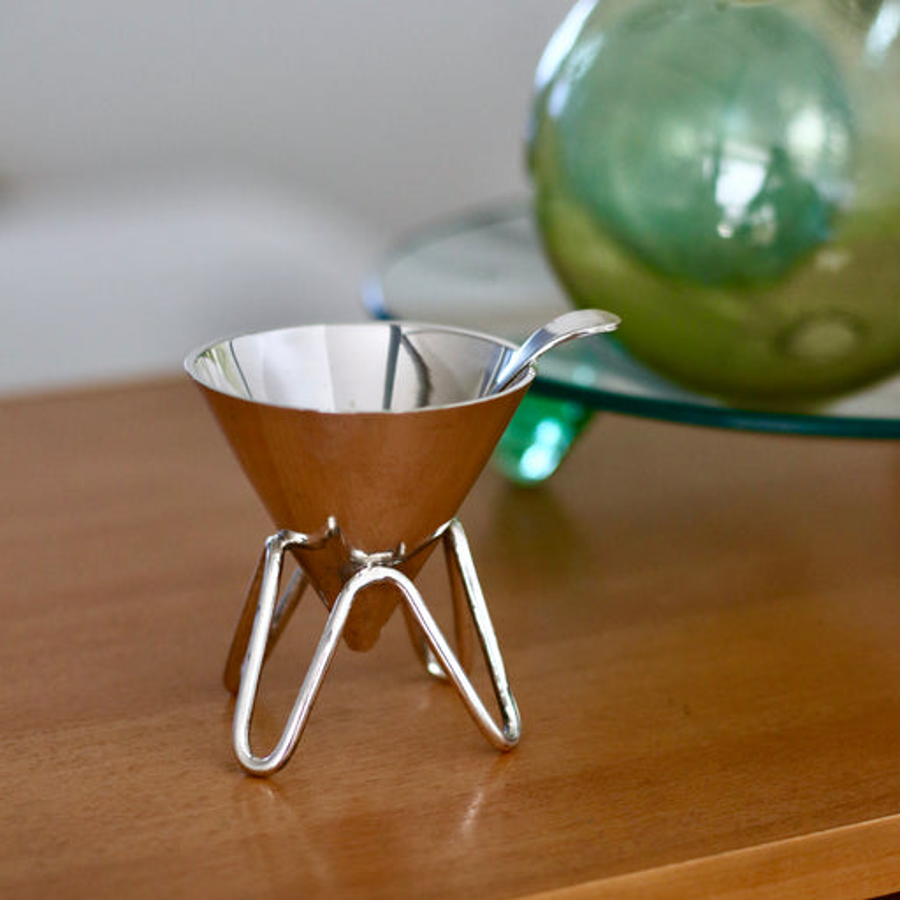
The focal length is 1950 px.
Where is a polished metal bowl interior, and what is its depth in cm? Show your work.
Location: (352, 368)
Edges: (187, 368), (531, 375)
Span in the image = √((531 − 187)² + (375 − 368)²) = 344 px
Actual span ≈ 6.4 cm
Distance = focal length × actual span / span in the image = 1950 × 6.4 / 344 = 36.3 cm
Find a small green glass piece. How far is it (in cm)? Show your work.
Location: (538, 438)
Edges: (505, 475), (572, 401)
Span in the image = √((572 − 505)² + (475 − 401)²) = 100 px
Actual span ≈ 2.5 cm
Distance = focal length × actual span / span in the image = 1950 × 2.5 / 100 = 48.8 cm
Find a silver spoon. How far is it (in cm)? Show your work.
Location: (551, 340)
Edges: (482, 392), (603, 312)
Span in the image = √((603 − 482)² + (392 − 312)²) = 145 px
Actual span ≈ 2.6 cm
Distance = focal length × actual span / span in the image = 1950 × 2.6 / 145 = 35.0 cm
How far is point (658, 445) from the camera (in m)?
0.544
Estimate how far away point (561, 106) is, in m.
0.455
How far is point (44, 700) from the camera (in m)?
0.378
